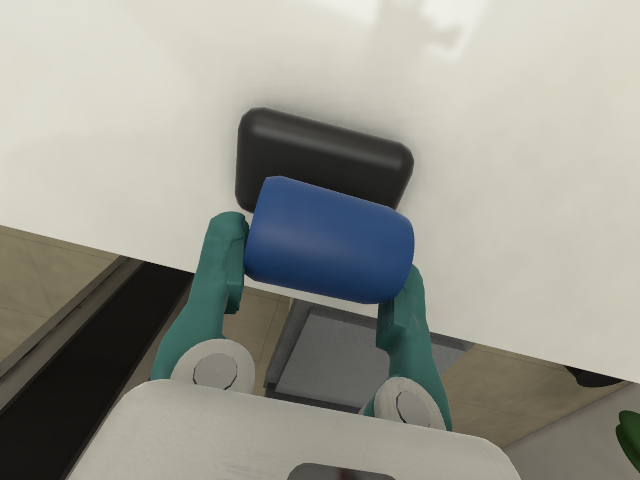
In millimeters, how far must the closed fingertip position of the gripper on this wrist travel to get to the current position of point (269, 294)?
1255

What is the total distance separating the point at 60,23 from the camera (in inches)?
4.96

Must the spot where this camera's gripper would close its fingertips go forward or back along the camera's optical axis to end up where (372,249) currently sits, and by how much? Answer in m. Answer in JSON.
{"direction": "back", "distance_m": 0.032}

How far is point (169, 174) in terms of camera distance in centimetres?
16.8

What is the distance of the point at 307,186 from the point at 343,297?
0.150ft

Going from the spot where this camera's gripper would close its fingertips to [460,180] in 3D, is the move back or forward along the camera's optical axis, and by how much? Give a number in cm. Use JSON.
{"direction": "forward", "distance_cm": 4.1}

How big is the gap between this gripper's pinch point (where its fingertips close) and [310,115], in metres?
0.082

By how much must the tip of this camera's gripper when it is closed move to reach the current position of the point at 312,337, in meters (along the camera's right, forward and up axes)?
(-0.018, 0.534, -0.243)

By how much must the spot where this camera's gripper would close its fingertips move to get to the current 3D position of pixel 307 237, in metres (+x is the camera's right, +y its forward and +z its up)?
(-0.003, -0.036, 0.008)

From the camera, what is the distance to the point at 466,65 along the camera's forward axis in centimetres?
13.0

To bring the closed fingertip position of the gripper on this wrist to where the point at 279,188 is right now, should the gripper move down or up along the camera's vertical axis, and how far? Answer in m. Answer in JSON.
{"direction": "up", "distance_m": 0.026}

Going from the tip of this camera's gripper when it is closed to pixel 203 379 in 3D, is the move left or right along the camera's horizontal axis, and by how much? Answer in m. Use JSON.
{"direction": "left", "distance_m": 0.025}

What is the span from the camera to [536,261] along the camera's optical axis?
0.198 meters

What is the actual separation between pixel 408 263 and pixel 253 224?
0.189 feet

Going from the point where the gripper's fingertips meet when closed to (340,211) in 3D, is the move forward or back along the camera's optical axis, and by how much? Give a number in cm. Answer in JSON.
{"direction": "back", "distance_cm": 3.1}

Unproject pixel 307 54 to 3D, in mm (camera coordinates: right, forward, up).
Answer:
(-6, 130, 94)

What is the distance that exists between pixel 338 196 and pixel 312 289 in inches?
1.46

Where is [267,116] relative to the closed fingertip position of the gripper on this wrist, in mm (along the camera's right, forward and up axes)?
(-25, 5, 69)

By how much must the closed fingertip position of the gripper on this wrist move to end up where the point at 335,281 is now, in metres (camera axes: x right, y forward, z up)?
(0.007, -0.030, -0.008)

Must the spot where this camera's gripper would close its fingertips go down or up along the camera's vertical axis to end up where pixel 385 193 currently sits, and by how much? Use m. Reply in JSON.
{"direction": "up", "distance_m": 0.033}
